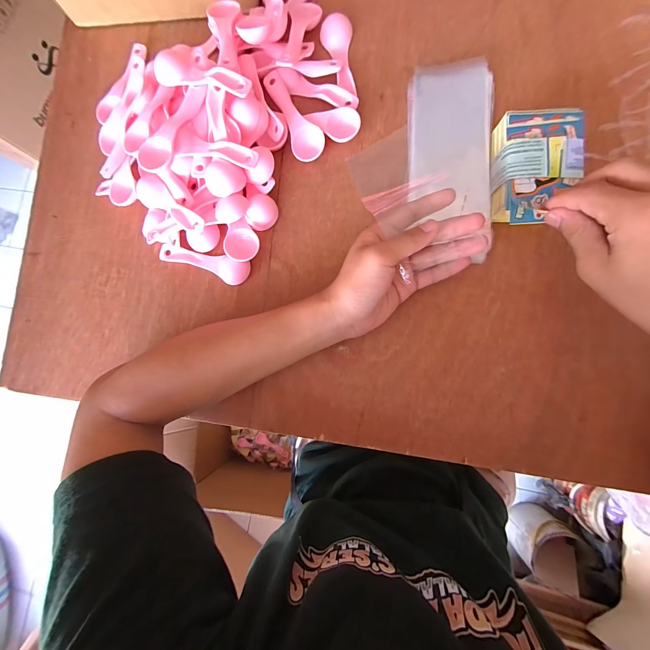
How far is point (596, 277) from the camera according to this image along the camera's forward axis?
20.8 centimetres

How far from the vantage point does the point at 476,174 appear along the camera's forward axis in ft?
0.934

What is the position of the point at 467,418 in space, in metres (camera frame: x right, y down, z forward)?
(0.137, 0.090, 0.275)

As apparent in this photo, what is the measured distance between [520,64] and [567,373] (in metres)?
0.317

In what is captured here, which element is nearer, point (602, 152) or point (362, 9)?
point (602, 152)

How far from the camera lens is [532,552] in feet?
3.045

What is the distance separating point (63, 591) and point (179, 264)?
280 mm

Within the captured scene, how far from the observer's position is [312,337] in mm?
255

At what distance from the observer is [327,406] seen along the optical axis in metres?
0.294

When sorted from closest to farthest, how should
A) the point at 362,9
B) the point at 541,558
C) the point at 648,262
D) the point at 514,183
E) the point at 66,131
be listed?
1. the point at 648,262
2. the point at 514,183
3. the point at 362,9
4. the point at 66,131
5. the point at 541,558

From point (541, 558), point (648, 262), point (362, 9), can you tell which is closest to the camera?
point (648, 262)

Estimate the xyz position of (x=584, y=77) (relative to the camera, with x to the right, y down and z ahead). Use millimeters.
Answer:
(262, -249, 290)

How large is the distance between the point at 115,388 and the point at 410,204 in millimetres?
302

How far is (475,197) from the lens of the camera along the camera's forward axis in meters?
0.283

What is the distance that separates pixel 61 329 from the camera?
0.355 meters

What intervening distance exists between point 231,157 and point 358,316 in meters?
0.202

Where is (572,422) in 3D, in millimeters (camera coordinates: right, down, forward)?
(228, 90, 264)

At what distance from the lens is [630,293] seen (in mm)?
192

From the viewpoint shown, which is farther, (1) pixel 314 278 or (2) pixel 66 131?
(2) pixel 66 131

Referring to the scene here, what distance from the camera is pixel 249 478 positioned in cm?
107.4

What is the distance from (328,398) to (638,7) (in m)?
0.502

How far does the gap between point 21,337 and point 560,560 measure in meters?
1.483

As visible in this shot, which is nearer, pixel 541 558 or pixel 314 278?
pixel 314 278
